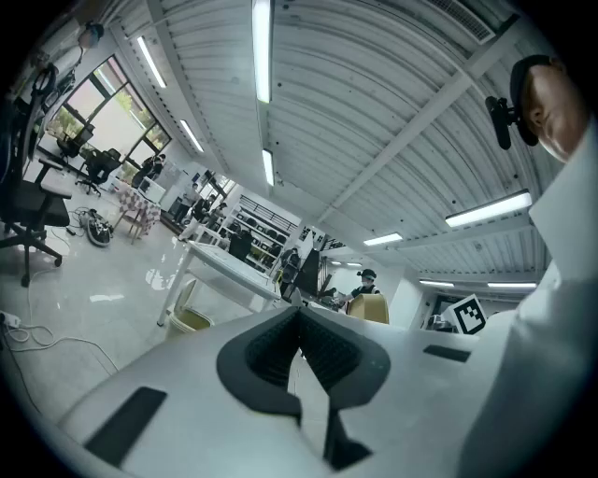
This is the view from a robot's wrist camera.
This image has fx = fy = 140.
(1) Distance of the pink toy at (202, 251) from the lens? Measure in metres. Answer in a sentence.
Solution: I don't see a pink toy.
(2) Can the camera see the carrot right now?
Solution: No.
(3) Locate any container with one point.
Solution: (371, 307)
